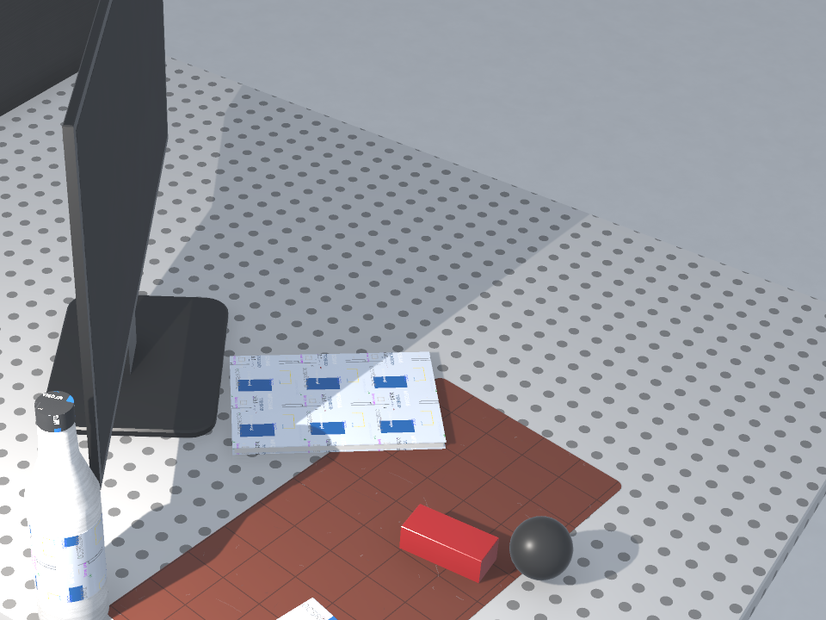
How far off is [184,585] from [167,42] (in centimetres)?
294.4

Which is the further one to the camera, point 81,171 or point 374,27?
point 374,27

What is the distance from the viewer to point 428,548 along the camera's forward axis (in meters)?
1.457

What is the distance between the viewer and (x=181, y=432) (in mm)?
1573

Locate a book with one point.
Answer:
(334, 403)

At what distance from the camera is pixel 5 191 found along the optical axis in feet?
6.250

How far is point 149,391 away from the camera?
1.617 m

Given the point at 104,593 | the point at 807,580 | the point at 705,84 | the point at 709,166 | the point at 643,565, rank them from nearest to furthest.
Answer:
the point at 104,593 < the point at 643,565 < the point at 807,580 < the point at 709,166 < the point at 705,84

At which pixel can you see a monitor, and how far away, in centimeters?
(114, 248), 140.7 centimeters

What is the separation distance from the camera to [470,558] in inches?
56.53

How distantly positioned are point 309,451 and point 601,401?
1.017 ft

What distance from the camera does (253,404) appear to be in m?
1.611

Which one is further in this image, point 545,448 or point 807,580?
point 807,580

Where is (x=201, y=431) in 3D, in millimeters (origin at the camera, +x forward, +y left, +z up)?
(1578, 205, -118)

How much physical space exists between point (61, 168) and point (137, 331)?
35.1 centimetres

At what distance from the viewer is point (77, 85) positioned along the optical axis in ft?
3.964

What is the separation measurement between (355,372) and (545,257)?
0.316 metres

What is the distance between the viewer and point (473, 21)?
4380 millimetres

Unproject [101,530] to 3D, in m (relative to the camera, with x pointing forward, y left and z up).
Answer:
(1.335, 0.256, -0.181)
